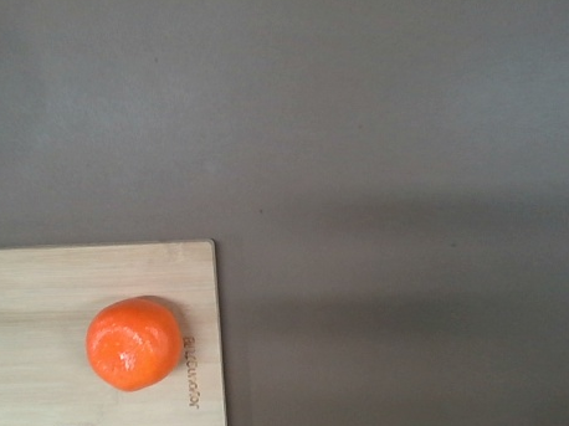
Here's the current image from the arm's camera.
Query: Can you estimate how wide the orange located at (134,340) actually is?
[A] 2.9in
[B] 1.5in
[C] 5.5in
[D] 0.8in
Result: [A] 2.9in
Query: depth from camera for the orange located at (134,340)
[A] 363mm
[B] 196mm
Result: [A] 363mm
